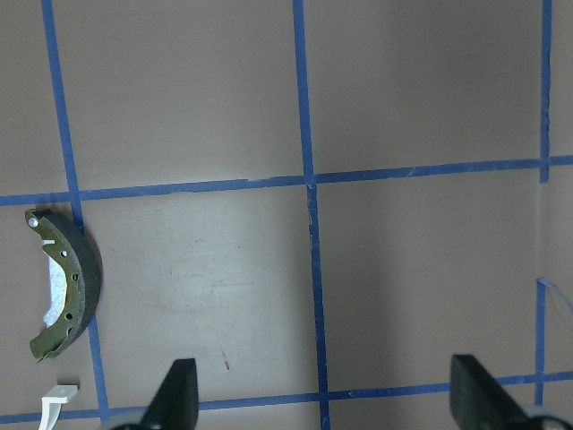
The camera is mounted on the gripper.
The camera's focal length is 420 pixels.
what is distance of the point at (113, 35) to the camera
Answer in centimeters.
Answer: It's about 39.9 centimetres away.
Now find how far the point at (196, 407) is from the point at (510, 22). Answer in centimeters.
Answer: Around 44.4 centimetres.
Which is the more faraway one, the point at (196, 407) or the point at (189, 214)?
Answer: I think the point at (189, 214).
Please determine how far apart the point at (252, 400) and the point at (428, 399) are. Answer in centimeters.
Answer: ~19.4 centimetres
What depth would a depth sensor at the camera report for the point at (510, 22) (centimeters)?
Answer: Maybe 40.6 centimetres.
